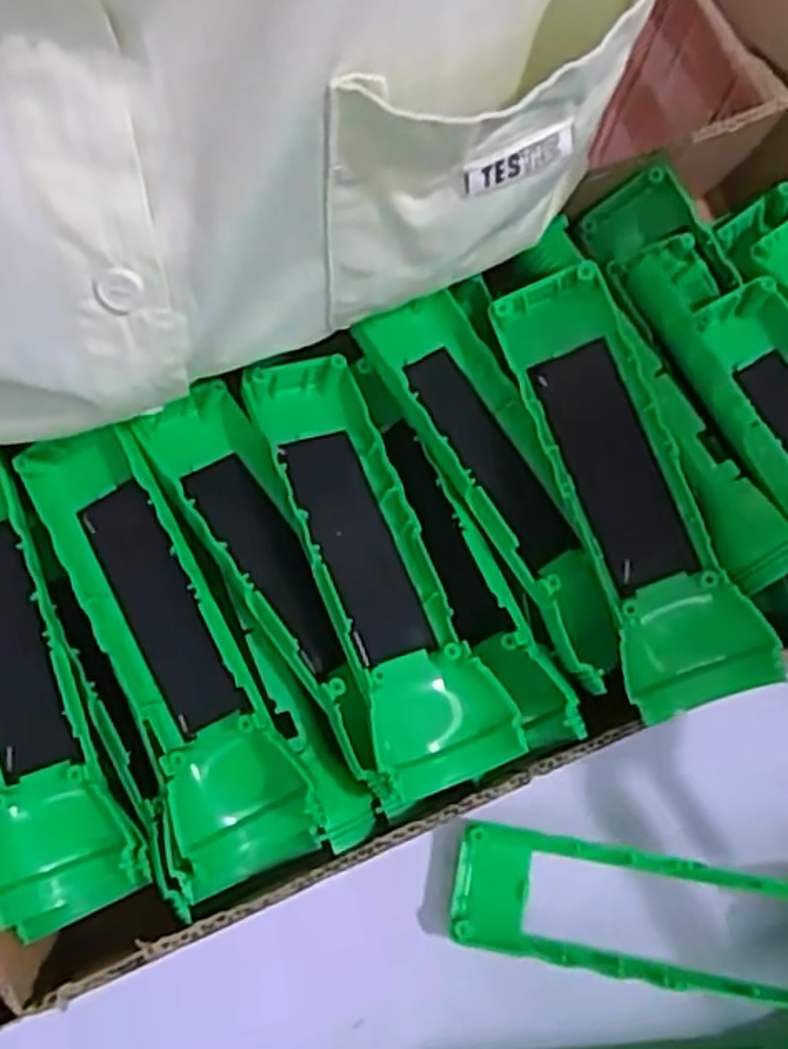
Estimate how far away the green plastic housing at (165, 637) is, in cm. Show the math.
Opposite edges: (89, 432), (253, 876)
Real size ~ 16.7 cm
Size in pixels = sqrt((253 - 89)**2 + (876 - 432)**2) = 473 px
Focal length ~ 930 px
Distance = focal length * real size / size in pixels = 930 * 16.7 / 473 = 32.8 cm
